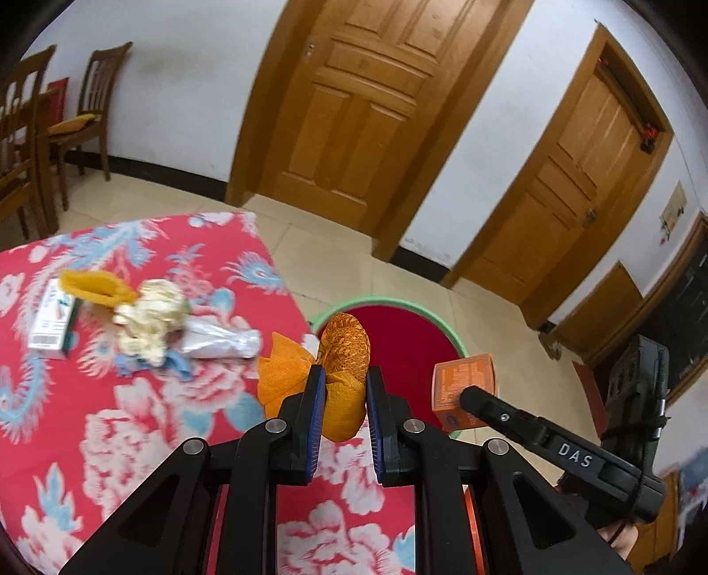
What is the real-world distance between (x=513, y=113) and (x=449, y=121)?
33.2cm

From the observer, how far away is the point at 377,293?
4.267 feet

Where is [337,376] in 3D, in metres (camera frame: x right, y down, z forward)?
(-0.004, 0.031, 0.112)

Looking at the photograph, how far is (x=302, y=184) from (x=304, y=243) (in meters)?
0.393

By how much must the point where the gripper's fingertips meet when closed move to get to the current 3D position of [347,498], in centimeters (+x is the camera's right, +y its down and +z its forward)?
(0.0, 12.6, 5.3)

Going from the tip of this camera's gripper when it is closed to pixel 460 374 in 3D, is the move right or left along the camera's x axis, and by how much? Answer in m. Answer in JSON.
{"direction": "right", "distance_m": 0.085}

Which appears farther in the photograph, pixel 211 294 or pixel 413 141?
pixel 413 141

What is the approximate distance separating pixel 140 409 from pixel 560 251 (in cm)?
219.1

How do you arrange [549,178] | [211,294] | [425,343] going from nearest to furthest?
[211,294]
[425,343]
[549,178]

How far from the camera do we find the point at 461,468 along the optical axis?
0.203 feet

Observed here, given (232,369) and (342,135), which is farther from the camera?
(342,135)

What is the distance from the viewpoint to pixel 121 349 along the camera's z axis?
0.165m

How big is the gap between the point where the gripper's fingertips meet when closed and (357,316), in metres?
0.285

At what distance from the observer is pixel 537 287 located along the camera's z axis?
1716 millimetres

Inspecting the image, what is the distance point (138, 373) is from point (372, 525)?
0.238 meters

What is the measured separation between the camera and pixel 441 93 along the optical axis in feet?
3.357

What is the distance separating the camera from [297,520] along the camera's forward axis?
15.7 cm

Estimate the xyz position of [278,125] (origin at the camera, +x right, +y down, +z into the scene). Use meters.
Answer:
(-0.377, -0.964, 1.224)

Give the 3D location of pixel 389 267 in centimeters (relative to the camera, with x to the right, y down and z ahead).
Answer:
(22.9, -19.4, 149.0)

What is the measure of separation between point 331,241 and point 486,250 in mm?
990

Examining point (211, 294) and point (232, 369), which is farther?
point (211, 294)

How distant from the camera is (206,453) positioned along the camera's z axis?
0.060 meters

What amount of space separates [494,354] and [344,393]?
1496mm

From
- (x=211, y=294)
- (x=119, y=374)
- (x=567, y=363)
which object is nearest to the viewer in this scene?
(x=119, y=374)

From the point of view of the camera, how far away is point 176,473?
0.161 ft

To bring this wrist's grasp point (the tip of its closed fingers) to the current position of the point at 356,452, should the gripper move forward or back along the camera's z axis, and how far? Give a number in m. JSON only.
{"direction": "forward", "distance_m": 0.086}

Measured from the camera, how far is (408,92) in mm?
1049
